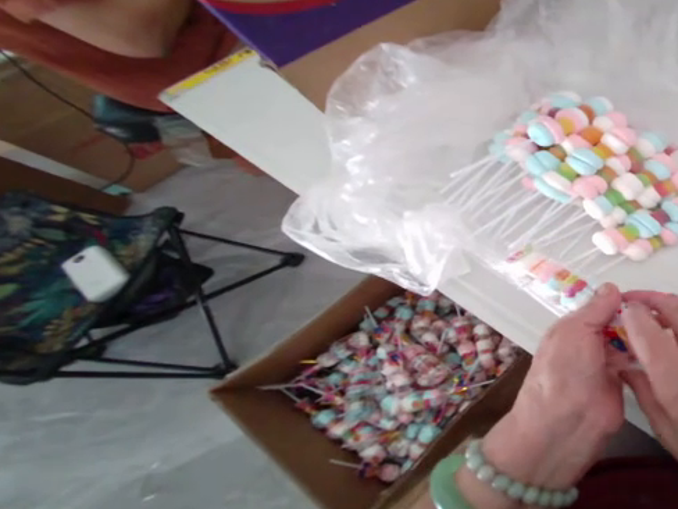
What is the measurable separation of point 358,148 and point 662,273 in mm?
293

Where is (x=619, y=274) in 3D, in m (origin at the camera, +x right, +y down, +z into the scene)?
(0.218, 0.030, 0.337)

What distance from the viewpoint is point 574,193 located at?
0.33 meters

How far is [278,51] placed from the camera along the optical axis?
1.375 feet

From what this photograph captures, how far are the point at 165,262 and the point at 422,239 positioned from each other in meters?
0.78

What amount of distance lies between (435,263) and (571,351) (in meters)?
0.16

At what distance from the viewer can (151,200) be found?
168.9 cm

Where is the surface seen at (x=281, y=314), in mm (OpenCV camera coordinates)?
(-113, 184, 1297)

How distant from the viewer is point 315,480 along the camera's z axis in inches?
25.64

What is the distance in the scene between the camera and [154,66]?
2.769 ft

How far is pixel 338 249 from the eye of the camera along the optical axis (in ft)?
1.45

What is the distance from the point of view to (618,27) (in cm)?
38.6

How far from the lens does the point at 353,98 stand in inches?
17.10

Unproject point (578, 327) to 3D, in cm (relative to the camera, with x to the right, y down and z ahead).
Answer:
(13.4, 6.6, 25.7)

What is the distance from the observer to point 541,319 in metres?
0.36
